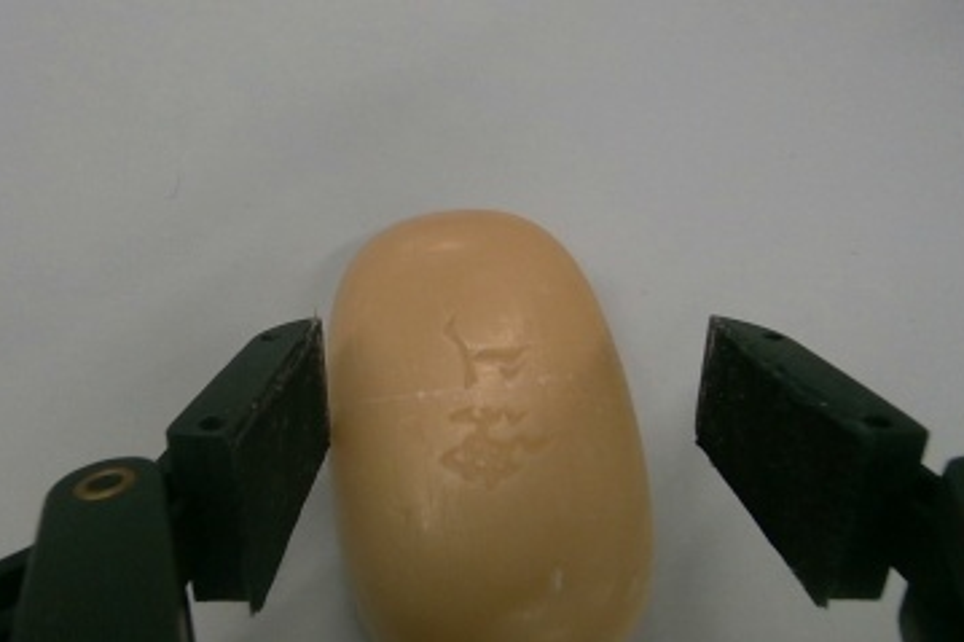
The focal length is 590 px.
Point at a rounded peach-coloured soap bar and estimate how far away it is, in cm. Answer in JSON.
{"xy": [487, 452], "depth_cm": 8.4}
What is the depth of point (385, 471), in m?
0.085
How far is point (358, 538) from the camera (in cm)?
8.4
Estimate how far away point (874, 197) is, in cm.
15.3
